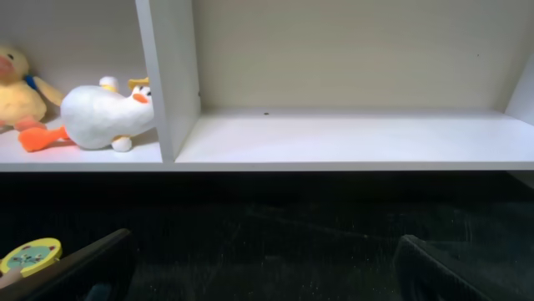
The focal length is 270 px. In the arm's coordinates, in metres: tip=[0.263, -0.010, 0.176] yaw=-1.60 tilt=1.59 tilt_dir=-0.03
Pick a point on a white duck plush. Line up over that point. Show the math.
White duck plush: at (106, 117)
Going straight down, the gripper lands: below the picture
Offset right in the picture ≈ -0.189 m
Offset up in the picture ≈ 0.220 m
Picture right, in the arm's axes = (cos(yaw), sin(yaw)) = (cos(-1.60), sin(-1.60)) = (-0.029, -1.000)
Picture up, in the arm's axes = (-sin(yaw), cos(yaw)) = (1.000, -0.029)
Move = offset right × picture right + offset up × picture up = -0.189 × (-0.029, -1.000) + 0.220 × (1.000, -0.029) = (0.225, 0.183) m
New position = tip + move = (0.263, -0.010) + (0.225, 0.183) = (0.488, 0.173) m
Length of the move = √(0.225² + 0.183²) = 0.290 m
Already lined up (within 0.02 m)? 0.290 ≥ 0.02, so no
